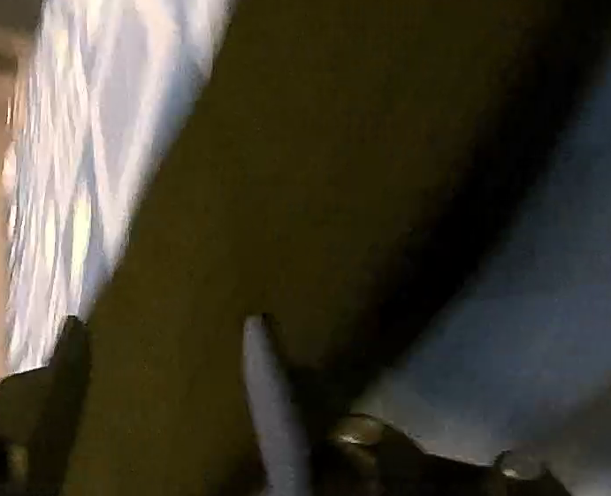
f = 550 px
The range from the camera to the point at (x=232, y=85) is 22.9 cm.
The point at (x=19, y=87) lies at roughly 242.8 cm from the camera.
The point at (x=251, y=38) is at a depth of 21.4 cm.
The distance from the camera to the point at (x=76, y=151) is 59.9 cm.
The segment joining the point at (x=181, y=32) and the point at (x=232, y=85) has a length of 8.4 cm.
